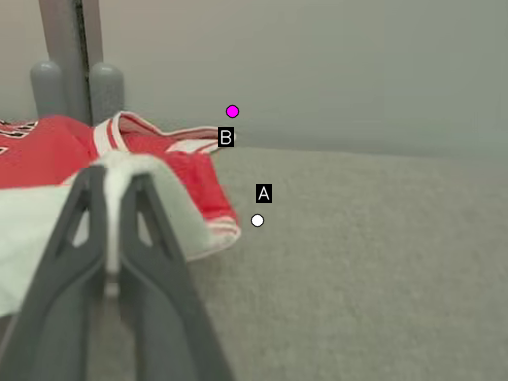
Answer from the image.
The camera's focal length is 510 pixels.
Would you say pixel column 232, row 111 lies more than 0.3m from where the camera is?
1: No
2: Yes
2
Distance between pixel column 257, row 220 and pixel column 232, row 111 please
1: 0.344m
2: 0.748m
1
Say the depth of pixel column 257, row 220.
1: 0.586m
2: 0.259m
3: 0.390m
2
